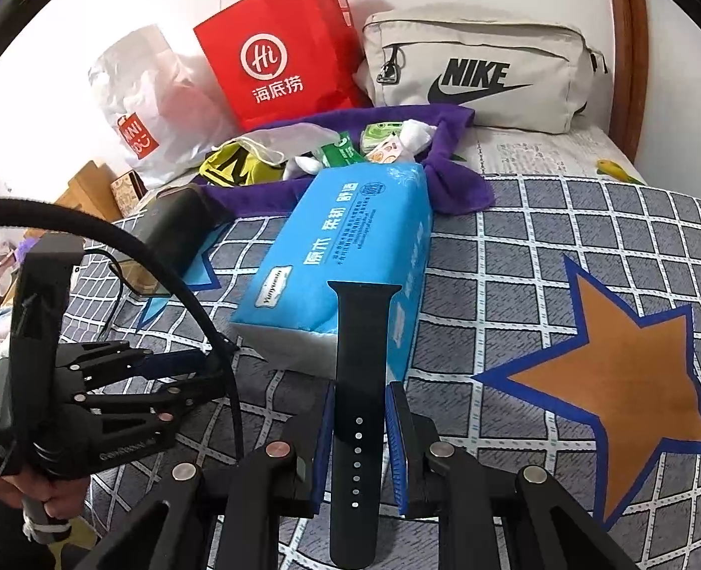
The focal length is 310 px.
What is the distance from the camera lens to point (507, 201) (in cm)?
24.0

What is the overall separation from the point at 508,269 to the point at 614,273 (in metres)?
0.09

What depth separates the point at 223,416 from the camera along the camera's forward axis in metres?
0.18

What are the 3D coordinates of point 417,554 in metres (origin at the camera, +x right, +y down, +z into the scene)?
(0.030, 0.123, 0.098)

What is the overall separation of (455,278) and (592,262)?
116 mm

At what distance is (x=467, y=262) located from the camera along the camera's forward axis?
211 mm

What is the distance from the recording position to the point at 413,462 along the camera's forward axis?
0.07 m

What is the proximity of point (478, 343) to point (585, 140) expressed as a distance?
0.39 m

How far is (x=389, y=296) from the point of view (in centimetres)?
13.3

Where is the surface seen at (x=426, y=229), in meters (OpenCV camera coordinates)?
(0.056, -0.042, 0.221)

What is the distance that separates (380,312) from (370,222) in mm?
65

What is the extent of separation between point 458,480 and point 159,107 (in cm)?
60.2

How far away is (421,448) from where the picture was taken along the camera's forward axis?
0.08 meters

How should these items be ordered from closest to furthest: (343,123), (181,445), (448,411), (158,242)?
(448,411), (181,445), (158,242), (343,123)

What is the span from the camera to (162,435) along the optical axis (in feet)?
0.38

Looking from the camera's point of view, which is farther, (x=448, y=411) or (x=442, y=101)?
(x=442, y=101)

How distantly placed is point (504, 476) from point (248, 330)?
0.452 feet

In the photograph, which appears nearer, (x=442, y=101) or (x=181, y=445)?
(x=181, y=445)

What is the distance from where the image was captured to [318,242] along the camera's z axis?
0.17m

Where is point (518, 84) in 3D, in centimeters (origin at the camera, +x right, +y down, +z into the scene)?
(21.4, -27.1, 29.5)

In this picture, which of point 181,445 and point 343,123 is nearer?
point 181,445

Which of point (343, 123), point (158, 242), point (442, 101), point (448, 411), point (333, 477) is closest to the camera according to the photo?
point (333, 477)

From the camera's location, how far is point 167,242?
0.28m
